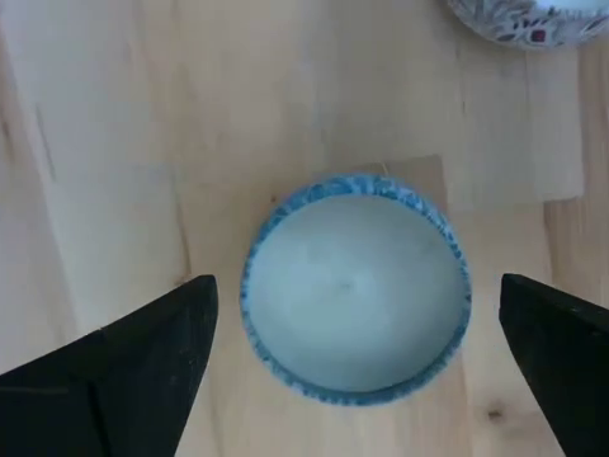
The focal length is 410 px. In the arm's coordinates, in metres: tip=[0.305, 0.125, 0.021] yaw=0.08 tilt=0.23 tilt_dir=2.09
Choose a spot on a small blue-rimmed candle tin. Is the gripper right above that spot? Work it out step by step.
Small blue-rimmed candle tin: pixel (357, 295)
Going straight down, the gripper lands at: (367, 297)
Error right in the picture ≈ -0.003 m
Error up in the picture ≈ 0.001 m
Picture right, in the arm's axes = (cos(yaw), sin(yaw)) = (cos(0.08), sin(0.08)) = (0.997, 0.080)
Picture up, in the arm's axes = (-sin(yaw), cos(yaw)) = (-0.080, 0.997)
Move = error right × picture right + error up × picture up = -0.003 × (0.997, 0.080) + 0.001 × (-0.080, 0.997) = (-0.003, 0.001) m
Target = tip + move = (0.305, 0.125) + (-0.003, 0.001) = (0.302, 0.126) m
Distance to move = √((-0.003)² + 0.001²) = 0.003 m
Lined up (within 0.02 m)? 0.003 < 0.02, so yes
